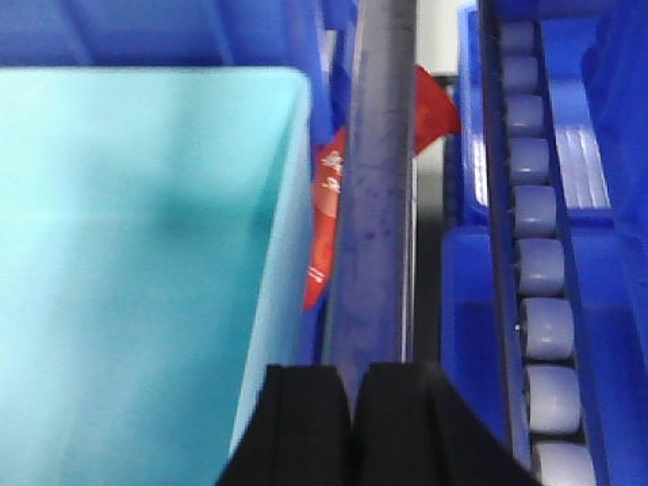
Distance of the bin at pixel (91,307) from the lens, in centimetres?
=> ~33.5 cm
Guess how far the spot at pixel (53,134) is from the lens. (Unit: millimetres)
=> ~318 mm
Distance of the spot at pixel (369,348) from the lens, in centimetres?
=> ~30.1 cm
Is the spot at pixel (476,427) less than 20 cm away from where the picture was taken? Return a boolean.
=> true
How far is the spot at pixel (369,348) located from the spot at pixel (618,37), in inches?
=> ~8.4 in
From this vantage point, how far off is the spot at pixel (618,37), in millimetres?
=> ~352 mm
